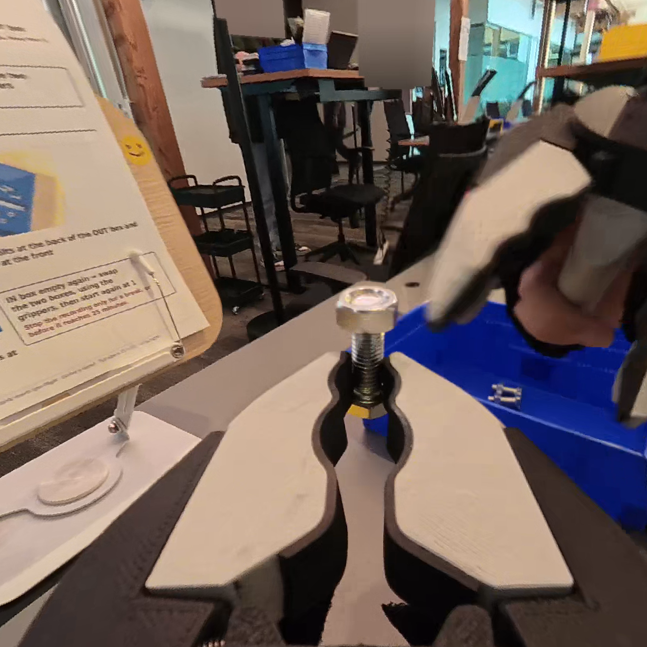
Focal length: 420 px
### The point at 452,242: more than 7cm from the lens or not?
Yes

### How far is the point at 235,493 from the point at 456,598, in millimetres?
43mm

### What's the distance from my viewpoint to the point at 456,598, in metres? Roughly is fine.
0.06m

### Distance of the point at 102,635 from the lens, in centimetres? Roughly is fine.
6cm

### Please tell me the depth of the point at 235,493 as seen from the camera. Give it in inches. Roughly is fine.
3in

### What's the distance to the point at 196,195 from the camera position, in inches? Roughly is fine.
99in

